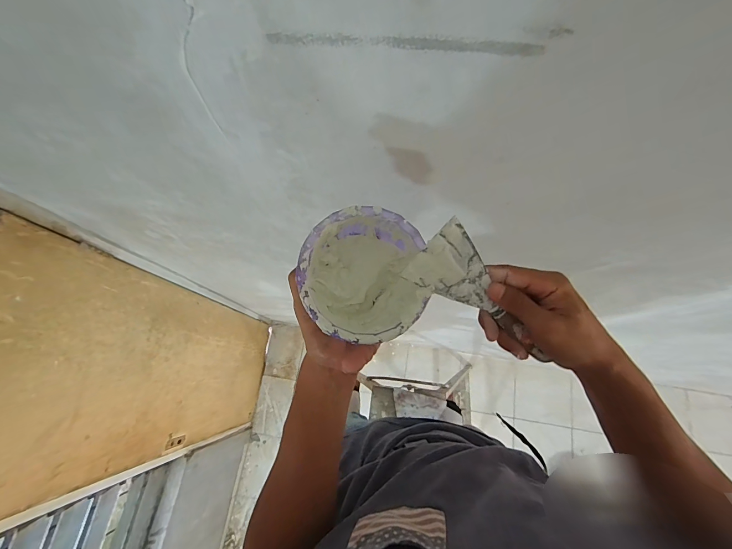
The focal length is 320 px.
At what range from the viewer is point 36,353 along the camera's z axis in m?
0.818

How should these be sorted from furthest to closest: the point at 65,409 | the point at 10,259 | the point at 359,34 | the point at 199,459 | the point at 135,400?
the point at 199,459, the point at 135,400, the point at 65,409, the point at 10,259, the point at 359,34

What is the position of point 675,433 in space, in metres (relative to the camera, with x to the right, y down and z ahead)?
(0.278, 0.142, 0.288)

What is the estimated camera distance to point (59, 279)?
0.853 m

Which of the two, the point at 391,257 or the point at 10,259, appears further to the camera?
the point at 10,259

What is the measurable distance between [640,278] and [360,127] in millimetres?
602

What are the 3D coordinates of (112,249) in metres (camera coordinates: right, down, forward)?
(-0.800, -0.078, 1.010)

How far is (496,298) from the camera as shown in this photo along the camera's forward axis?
30.3 centimetres

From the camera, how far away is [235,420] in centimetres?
202.6

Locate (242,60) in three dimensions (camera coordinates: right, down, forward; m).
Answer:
(-0.109, -0.191, 0.285)

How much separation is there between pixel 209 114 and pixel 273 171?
0.350 ft

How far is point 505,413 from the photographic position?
242.6 cm

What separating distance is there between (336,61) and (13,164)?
2.270ft

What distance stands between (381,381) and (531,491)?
2.779 ft

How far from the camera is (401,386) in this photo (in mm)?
1081

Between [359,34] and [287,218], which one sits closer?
[359,34]

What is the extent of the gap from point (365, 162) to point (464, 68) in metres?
0.160

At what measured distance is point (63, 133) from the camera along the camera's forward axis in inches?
17.91

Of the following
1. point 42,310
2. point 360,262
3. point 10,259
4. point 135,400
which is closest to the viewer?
point 360,262

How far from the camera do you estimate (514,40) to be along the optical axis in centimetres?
23.3

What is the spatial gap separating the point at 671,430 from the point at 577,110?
0.414 m

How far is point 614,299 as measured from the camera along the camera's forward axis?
0.656 m

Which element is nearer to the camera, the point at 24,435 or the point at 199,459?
the point at 24,435
